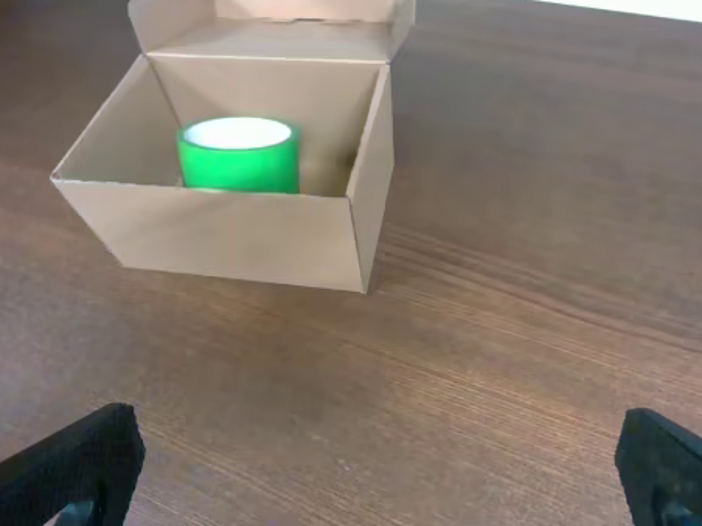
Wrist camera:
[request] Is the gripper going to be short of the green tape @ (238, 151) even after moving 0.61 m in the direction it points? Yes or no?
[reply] no
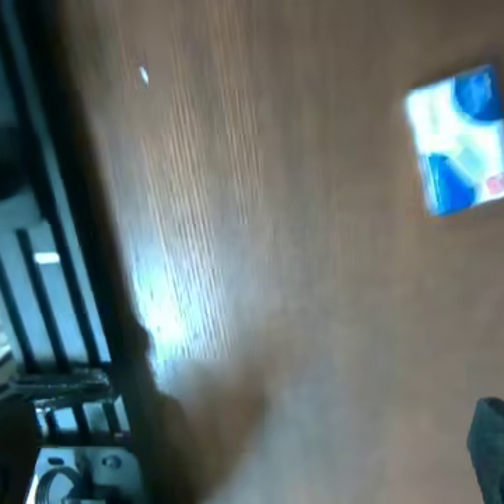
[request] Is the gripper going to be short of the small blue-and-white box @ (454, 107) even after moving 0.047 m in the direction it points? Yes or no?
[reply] yes
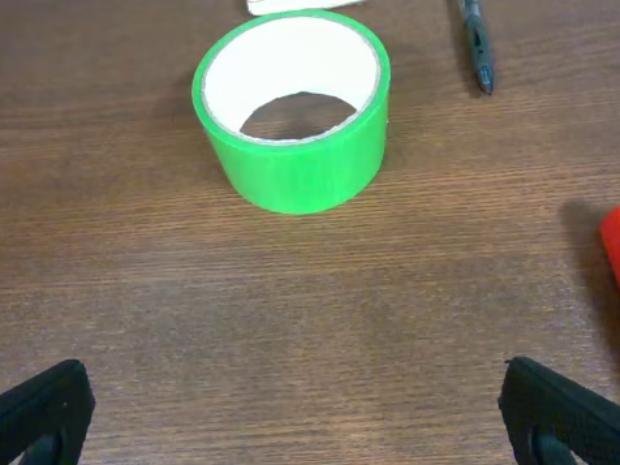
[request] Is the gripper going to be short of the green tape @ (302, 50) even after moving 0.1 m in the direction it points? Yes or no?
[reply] yes
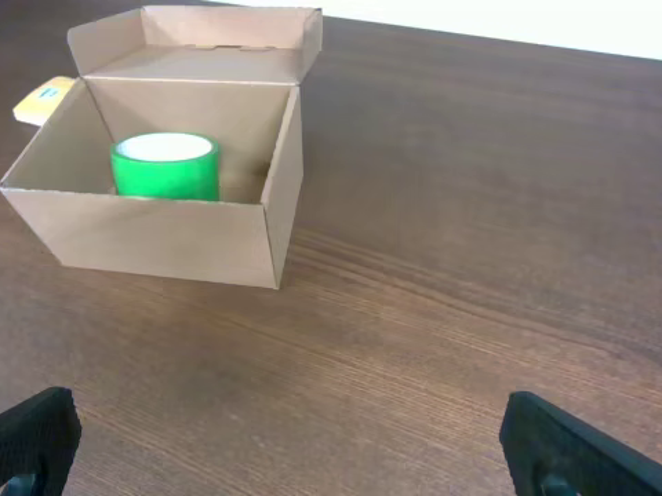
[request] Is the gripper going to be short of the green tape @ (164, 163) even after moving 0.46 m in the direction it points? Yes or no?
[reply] no
